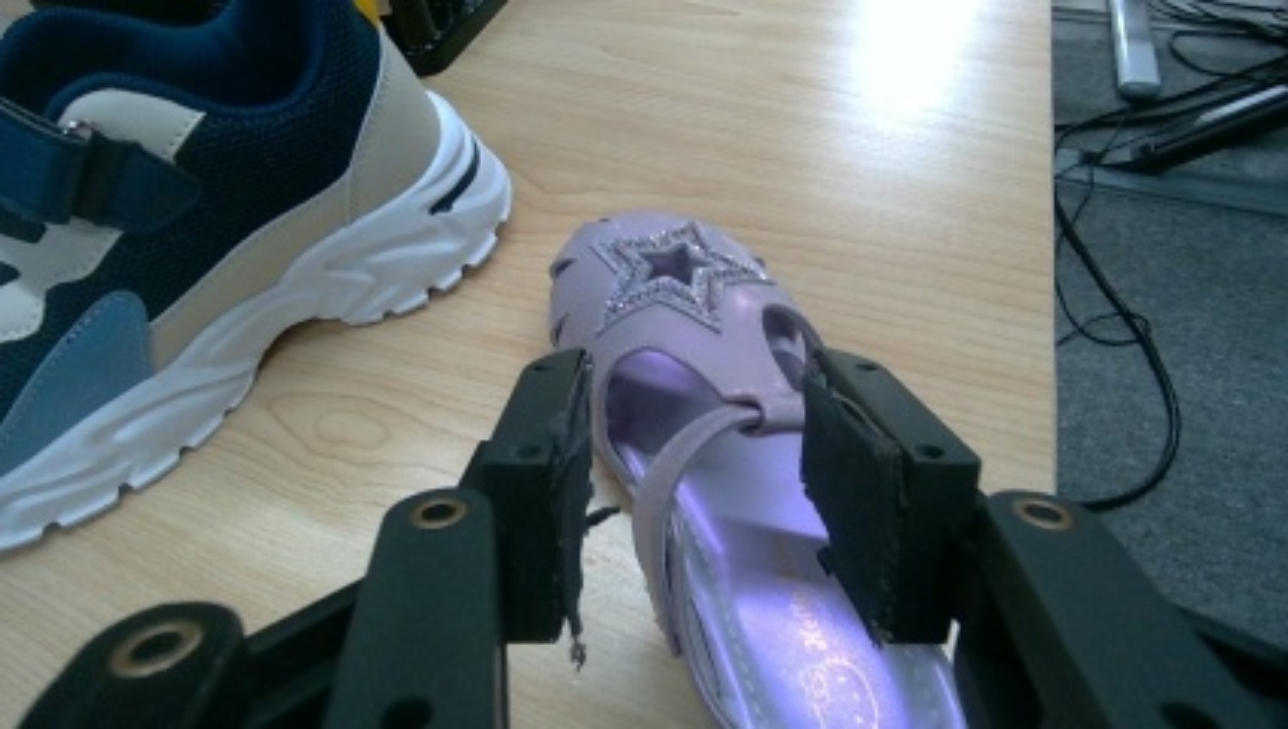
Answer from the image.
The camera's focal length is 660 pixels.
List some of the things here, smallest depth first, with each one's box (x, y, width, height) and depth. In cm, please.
black plastic object: [21, 349, 571, 380]; 7.3 cm
black plastic object: [802, 349, 179, 295]; 9.1 cm
navy blue sneaker: [0, 0, 510, 550]; 16.7 cm
black cable: [1054, 194, 128, 319]; 96.8 cm
black plastic object: [1106, 85, 182, 88]; 109.7 cm
white power strip: [1109, 0, 51, 100]; 126.8 cm

